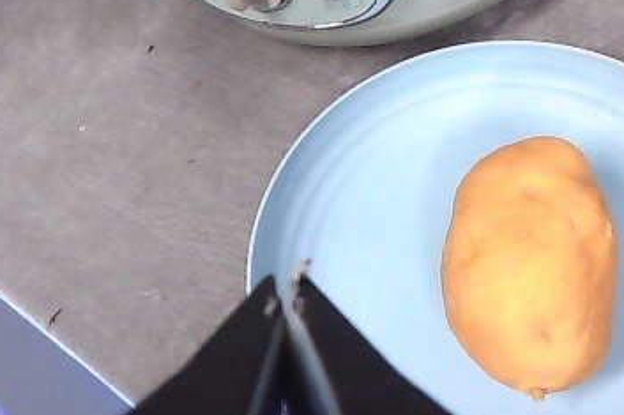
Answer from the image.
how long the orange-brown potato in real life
About 90mm.

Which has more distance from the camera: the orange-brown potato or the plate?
The plate, I'd say.

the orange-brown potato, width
About 59mm, judging by the image.

